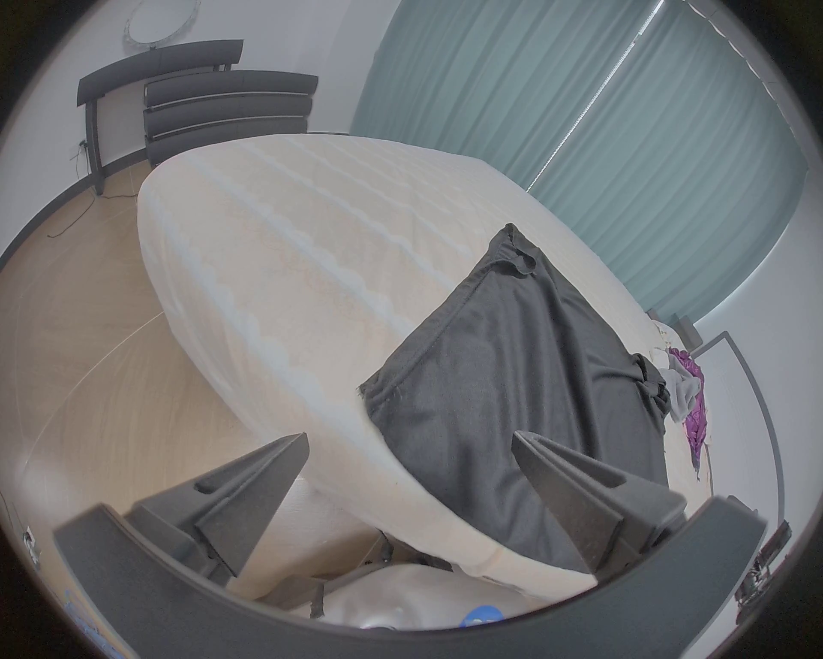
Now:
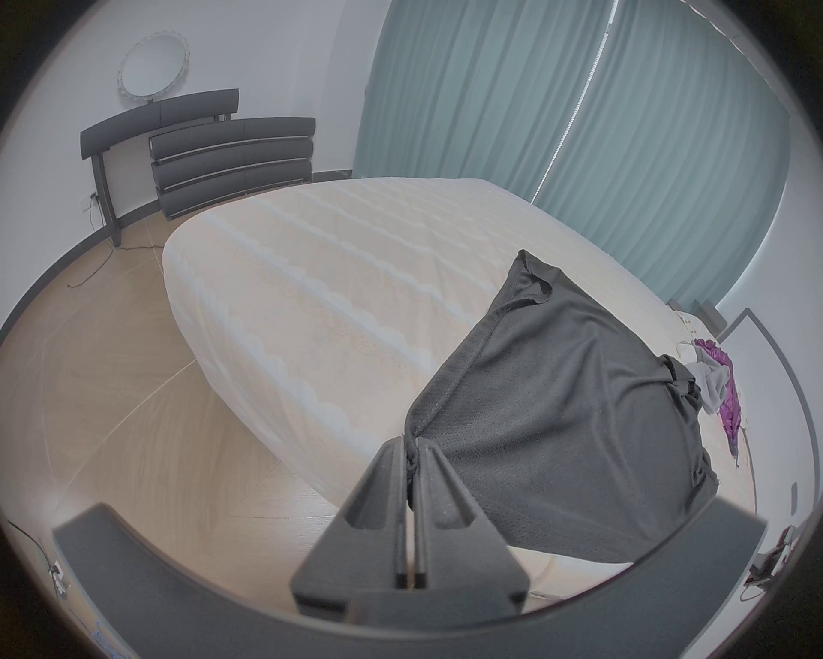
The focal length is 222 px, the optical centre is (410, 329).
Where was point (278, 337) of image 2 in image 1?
[232, 268]
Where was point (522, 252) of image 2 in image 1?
[510, 226]
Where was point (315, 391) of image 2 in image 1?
[259, 323]
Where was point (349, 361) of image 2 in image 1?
[300, 296]
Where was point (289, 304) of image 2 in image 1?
[249, 237]
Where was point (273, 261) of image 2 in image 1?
[242, 197]
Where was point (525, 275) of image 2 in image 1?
[508, 248]
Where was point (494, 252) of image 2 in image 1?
[477, 222]
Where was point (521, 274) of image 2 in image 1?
[504, 246]
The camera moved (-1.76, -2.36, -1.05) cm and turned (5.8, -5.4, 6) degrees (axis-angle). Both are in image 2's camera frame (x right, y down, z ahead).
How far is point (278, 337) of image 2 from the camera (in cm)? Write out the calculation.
Match in image 1: (232, 268)
Lens distortion: too large to triangulate
Depth ≈ 15.8 cm
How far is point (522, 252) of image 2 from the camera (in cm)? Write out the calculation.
Match in image 1: (510, 226)
Lens distortion: too large to triangulate
Depth ≈ 35.6 cm
